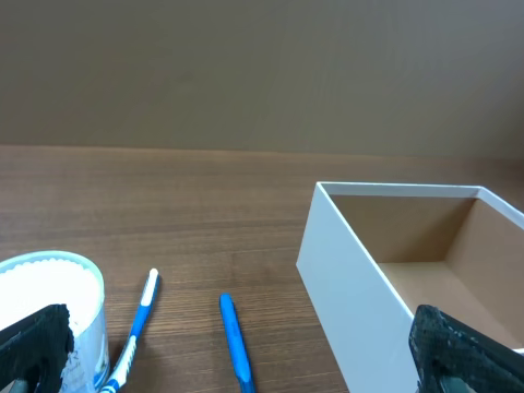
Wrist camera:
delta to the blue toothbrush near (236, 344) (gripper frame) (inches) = left 0, down 6 and forward 5
